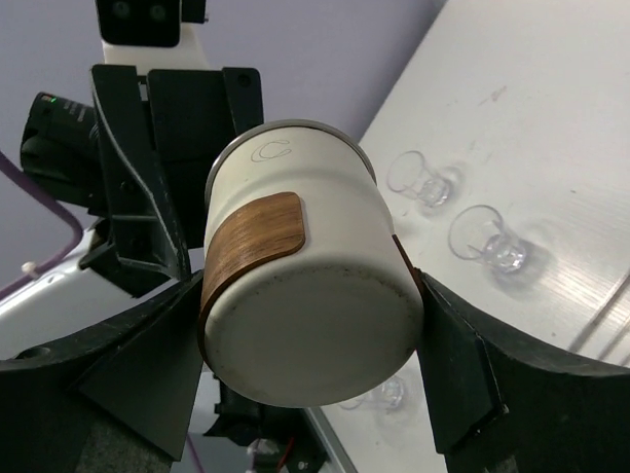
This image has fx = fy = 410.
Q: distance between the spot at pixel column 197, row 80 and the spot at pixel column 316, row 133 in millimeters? Roughly 94 millimeters in a straight line.
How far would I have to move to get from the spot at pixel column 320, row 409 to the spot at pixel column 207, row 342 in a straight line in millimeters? Roughly 546 millimeters.
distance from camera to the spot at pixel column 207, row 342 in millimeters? Approximately 111 millimeters.
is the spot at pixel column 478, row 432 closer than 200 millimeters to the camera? yep
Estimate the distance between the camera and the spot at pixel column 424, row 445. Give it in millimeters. The depth is 457 millimeters.
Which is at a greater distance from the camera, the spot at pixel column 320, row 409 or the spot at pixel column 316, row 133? The spot at pixel column 320, row 409, it's more distant.
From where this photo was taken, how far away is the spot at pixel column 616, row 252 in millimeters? Its depth is about 379 millimeters.
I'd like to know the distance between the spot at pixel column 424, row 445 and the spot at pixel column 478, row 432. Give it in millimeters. ~435 millimeters
